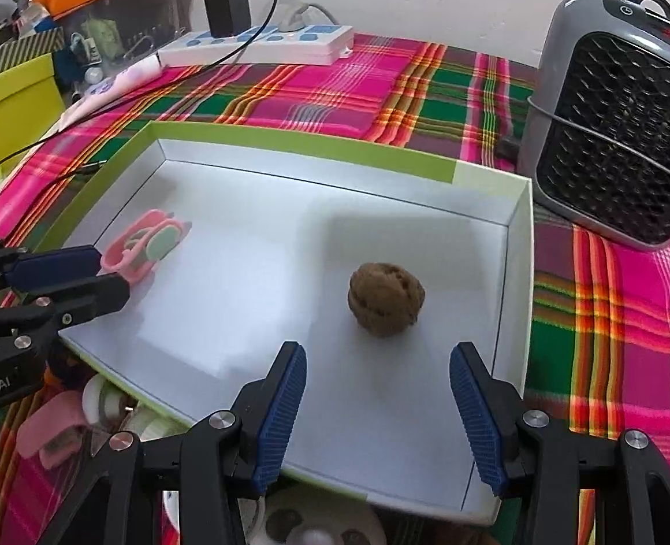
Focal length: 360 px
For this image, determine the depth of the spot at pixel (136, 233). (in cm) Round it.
17 centimetres
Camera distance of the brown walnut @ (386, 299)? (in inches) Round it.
5 inches
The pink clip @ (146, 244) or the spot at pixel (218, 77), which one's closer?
the pink clip @ (146, 244)
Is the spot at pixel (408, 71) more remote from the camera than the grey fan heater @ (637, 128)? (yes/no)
yes
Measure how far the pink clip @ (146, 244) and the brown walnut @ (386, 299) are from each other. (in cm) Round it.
13 centimetres
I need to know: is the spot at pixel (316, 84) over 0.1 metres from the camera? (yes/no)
yes
